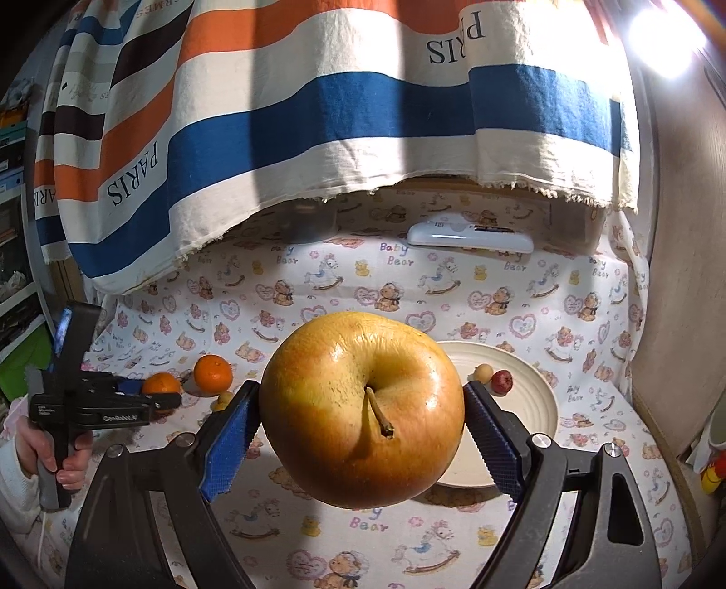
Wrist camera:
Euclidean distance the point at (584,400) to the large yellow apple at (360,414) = 14.4 inches
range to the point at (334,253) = 12.1 inches
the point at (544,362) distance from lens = 11.5 inches
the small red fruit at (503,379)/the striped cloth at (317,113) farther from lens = The small red fruit
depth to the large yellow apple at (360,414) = 3.3 inches
